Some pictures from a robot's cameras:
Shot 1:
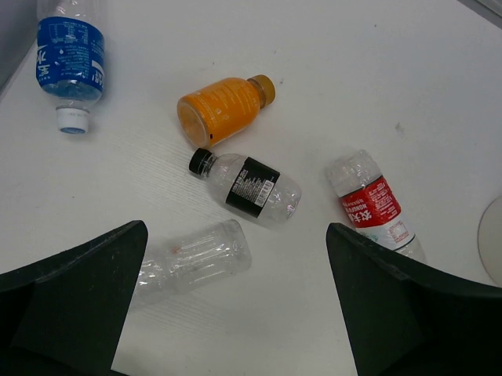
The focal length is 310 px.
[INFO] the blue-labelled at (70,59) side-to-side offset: 7.0 in left.
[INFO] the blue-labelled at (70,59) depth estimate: 12.3 in.
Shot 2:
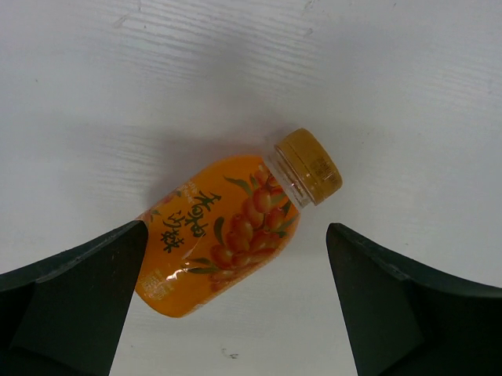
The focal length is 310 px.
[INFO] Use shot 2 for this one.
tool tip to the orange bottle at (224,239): 0.4 in.
